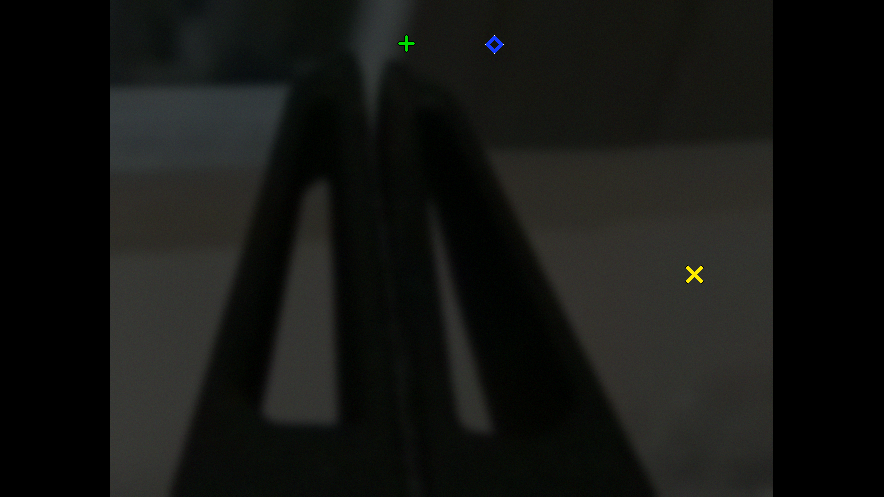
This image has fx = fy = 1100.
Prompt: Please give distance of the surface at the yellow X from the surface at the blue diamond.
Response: ~6.3 in.

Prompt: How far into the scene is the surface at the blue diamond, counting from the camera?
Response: ~11.4 in.

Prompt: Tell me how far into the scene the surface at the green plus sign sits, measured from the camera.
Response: ~10.9 in.

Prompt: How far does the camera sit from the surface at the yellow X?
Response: ~16.4 in.

